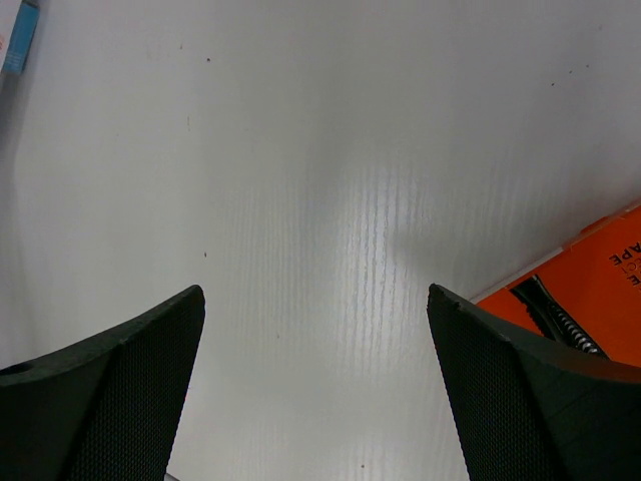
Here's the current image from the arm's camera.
Left/right offset of the orange pack with respect to the end effector?
Lining my fingers up with the orange pack takes a sideways move of 4.3 inches right.
How much distance separates the camera from the orange pack?
The orange pack appears at a camera distance of 6.2 inches.
